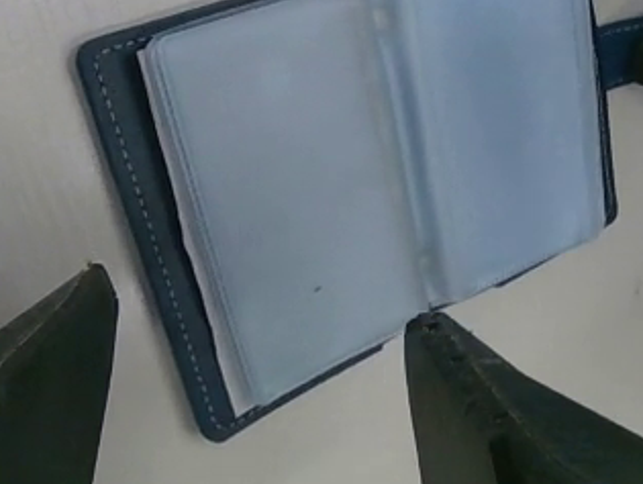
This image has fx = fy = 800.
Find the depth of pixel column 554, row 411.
About 9.5 cm.
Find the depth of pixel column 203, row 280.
About 19.4 cm.
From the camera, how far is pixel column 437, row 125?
About 21.9 cm.
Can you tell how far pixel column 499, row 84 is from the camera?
About 22.8 cm.
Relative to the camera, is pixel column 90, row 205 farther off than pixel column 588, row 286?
No.
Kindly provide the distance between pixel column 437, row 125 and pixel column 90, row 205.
About 9.6 cm.
